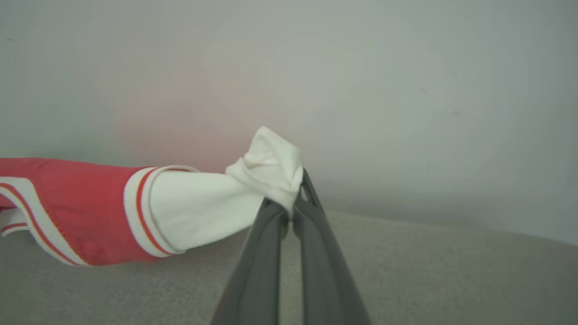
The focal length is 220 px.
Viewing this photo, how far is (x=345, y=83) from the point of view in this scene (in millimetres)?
274

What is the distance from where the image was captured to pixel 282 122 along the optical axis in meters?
0.326

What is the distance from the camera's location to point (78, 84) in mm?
331

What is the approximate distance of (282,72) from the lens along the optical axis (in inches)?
10.85

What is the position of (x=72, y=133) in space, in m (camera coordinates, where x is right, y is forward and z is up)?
(-0.417, 0.413, 0.051)

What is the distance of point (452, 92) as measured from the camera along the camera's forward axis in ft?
0.858

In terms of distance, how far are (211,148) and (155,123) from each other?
0.098 m

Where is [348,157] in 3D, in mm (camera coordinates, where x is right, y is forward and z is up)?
(98, 355, 4)

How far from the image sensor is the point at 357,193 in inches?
15.59

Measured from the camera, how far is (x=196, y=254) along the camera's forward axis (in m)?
0.210

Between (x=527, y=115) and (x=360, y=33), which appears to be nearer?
(x=360, y=33)

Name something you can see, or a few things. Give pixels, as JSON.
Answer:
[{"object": "garment", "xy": [198, 208]}]

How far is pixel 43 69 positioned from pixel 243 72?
1.069ft

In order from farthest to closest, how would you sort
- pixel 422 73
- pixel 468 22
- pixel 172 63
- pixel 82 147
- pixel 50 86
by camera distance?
pixel 82 147, pixel 50 86, pixel 172 63, pixel 422 73, pixel 468 22

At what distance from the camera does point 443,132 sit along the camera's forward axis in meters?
0.300

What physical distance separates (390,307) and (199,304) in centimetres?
15.5

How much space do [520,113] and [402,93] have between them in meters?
0.153

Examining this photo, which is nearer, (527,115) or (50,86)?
(527,115)
